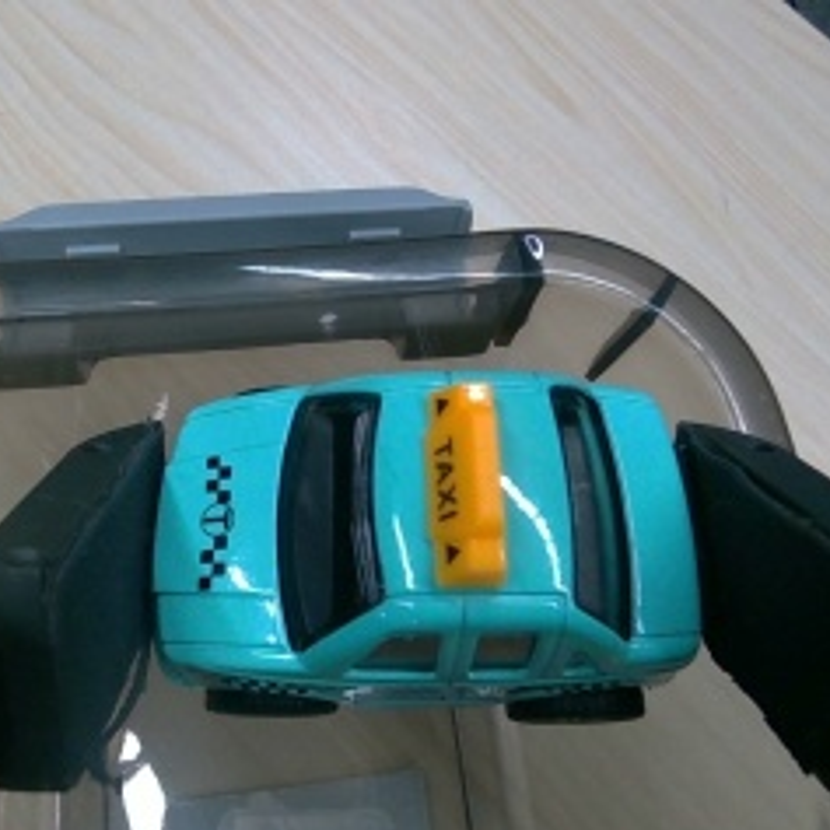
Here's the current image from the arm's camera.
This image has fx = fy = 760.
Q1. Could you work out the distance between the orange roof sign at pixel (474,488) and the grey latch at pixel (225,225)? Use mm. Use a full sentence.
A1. The straight-line distance between the orange roof sign at pixel (474,488) and the grey latch at pixel (225,225) is 84 mm.

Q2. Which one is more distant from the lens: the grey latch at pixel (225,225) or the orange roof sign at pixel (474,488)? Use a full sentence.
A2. Of the grey latch at pixel (225,225) and the orange roof sign at pixel (474,488), the one with the larger depth is the grey latch.

